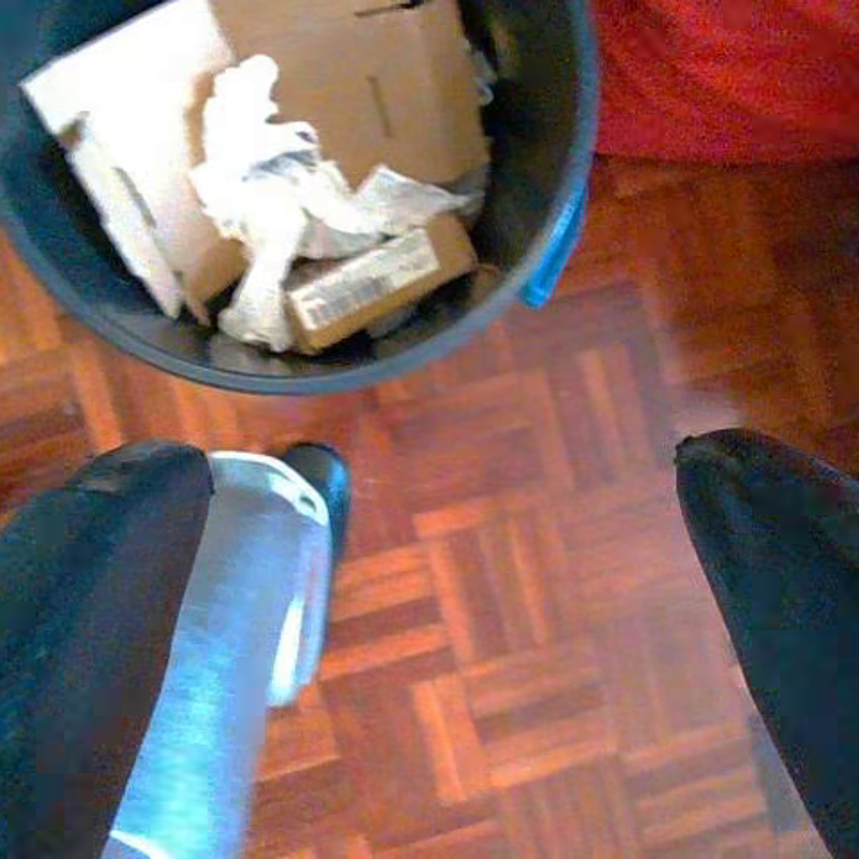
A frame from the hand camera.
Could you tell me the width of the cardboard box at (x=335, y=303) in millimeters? 40
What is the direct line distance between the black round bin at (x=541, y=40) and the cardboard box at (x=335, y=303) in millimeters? 189
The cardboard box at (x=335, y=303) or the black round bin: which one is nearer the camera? black round bin
